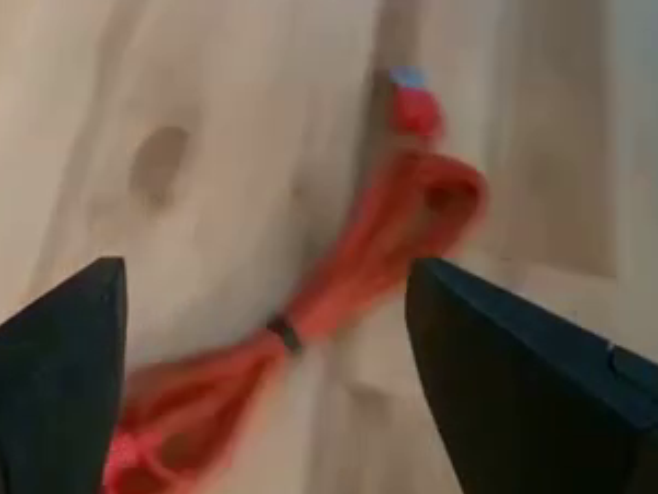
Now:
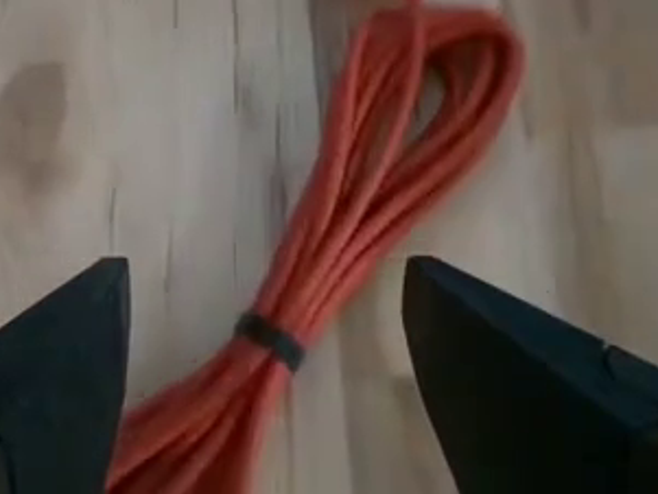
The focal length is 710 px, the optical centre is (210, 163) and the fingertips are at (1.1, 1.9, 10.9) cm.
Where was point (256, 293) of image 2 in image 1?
[284, 302]
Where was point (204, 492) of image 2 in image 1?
[219, 423]
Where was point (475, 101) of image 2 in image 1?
[452, 226]
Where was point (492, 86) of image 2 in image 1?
[466, 219]
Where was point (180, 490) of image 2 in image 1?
[202, 417]
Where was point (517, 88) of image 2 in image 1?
[482, 224]
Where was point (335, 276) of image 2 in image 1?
[336, 306]
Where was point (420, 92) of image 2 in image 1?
[417, 212]
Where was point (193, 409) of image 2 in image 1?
[226, 365]
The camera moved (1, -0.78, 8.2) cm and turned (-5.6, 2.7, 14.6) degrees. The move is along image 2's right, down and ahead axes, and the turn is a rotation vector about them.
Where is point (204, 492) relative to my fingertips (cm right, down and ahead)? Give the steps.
In image 1: (219, 423)
Lens distortion: small
Without the rotation = (219, 423) rotated by (5.6, -2.7, -14.6) degrees = (241, 341)
Disparity in y = 341 - 492 = -151 px
Pixels from centre = 341 - 163 = 178 px
Depth = (focal length * move down - pixels from centre * move ahead) / disparity = (710 * (-0.78) - 178 * 8.2) / (-151) = (-553.8 - 1459.6) / (-151) = -2013.4 / (-151) = 13.3 cm
Right of the camera = (x - centre x) * depth / focal length = (204 - 210) * 13.3 / 710 = -0.1 cm
Down from the camera = (y - centre y) * depth / focal length = (492 - 163) * 13.3 / 710 = 6.2 cm
Offset = (right, down, depth) - fingertips = (-0.1, 6.2, 13.3) - (1.1, 1.9, 10.9) = (-1.2, 4.3, 2.4) cm
Between the fingers? no
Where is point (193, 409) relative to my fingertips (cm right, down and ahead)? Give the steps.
In image 1: (226, 365)
Lens distortion: small
Without the rotation = (226, 365) rotated by (5.6, -2.7, -14.6) degrees = (233, 286)
Disparity in y = 286 - 409 = -123 px
Pixels from centre = 286 - 163 = 123 px
Depth = (focal length * move down - pixels from centre * move ahead) / disparity = (710 * (-0.78) - 123 * 8.2) / (-123) = (-553.8 - 1008.6) / (-123) = -1562.4 / (-123) = 12.7 cm
Right of the camera = (x - centre x) * depth / focal length = (193 - 210) * 12.7 / 710 = -0.3 cm
Down from the camera = (y - centre y) * depth / focal length = (409 - 163) * 12.7 / 710 = 4.4 cm
Offset = (right, down, depth) - fingertips = (-0.3, 4.4, 12.7) - (1.1, 1.9, 10.9) = (-1.4, 2.5, 1.8) cm
Between the fingers? no
